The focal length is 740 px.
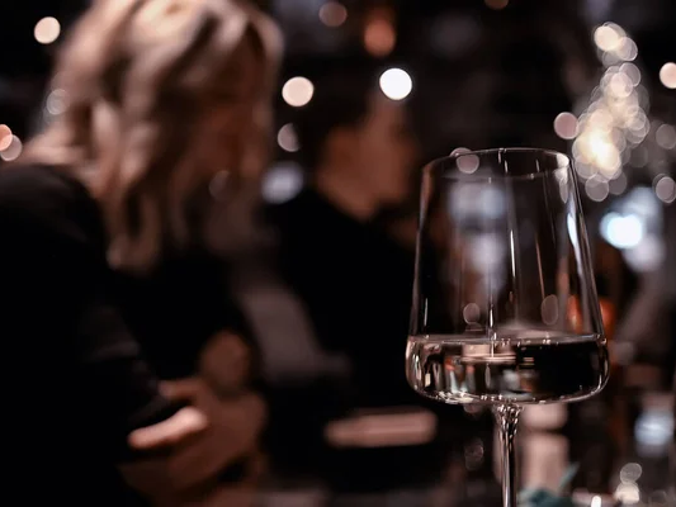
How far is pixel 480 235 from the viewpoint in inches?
18.7

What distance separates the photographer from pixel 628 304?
6.80 ft

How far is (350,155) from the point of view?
2.28 meters

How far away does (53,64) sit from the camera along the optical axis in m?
0.76

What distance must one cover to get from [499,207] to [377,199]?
177 centimetres

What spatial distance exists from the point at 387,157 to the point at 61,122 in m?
1.62

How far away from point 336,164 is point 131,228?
4.57 feet

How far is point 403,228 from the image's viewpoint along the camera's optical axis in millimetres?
2112

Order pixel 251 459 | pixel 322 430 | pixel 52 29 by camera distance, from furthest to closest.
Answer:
pixel 322 430
pixel 251 459
pixel 52 29

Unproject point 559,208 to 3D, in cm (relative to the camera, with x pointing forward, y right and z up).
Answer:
(44, 13, 3)

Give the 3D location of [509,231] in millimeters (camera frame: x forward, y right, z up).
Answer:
(443, 102, 13)

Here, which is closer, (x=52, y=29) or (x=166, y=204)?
(x=52, y=29)

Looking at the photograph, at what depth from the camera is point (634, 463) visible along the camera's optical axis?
2.46 ft

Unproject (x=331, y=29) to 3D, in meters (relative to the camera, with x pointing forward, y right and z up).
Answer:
(1.96, -0.02, 0.59)

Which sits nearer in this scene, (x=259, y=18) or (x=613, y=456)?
(x=613, y=456)

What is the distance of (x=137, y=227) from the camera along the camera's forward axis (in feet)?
2.97

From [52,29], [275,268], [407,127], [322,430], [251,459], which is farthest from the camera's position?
[407,127]

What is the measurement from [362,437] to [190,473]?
1.20ft

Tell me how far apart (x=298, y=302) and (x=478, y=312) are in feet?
4.75

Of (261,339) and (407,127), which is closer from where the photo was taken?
(261,339)

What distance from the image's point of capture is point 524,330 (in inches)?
17.0

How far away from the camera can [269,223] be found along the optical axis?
1985 mm

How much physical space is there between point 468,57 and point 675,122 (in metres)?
0.61
